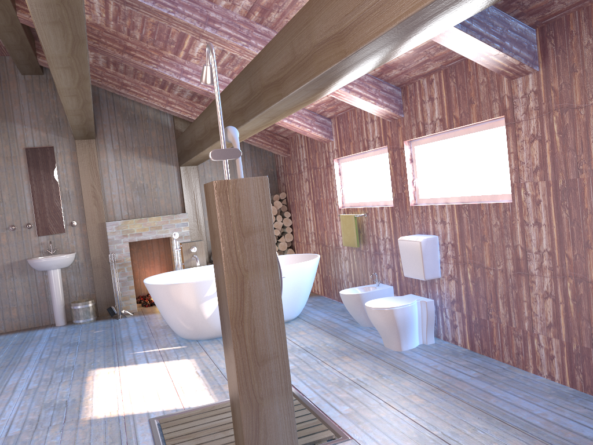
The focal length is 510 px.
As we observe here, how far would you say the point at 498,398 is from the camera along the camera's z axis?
3.14 meters

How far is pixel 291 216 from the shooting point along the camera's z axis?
7.73 meters

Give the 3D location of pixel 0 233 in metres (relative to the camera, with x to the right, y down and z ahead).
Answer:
(-3.92, 0.14, 6.79)

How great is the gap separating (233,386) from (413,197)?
109 inches

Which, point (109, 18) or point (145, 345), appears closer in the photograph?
point (109, 18)

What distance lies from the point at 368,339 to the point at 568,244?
209 cm

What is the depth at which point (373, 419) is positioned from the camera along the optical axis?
3056 mm

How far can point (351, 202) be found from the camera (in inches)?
232

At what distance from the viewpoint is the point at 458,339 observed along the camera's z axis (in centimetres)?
420

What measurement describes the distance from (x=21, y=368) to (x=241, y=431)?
141 inches

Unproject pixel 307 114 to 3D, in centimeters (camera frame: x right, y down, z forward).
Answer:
(12, -124, 589)

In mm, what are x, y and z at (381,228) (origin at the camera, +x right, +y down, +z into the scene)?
(857, 61, 5187)

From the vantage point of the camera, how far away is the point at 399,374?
3726 mm

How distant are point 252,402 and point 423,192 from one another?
290cm

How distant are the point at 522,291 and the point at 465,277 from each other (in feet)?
1.91

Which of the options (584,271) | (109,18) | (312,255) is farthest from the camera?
(312,255)

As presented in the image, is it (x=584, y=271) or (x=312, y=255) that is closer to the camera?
(x=584, y=271)

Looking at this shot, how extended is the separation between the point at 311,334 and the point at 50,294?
4.01 meters

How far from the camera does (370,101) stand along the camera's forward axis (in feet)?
14.6

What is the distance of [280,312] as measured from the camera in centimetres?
241

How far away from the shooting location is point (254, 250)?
2362 mm

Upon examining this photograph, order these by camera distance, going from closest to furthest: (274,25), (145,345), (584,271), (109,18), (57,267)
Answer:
(584,271), (274,25), (109,18), (145,345), (57,267)

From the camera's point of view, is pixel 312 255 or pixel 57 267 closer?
pixel 312 255
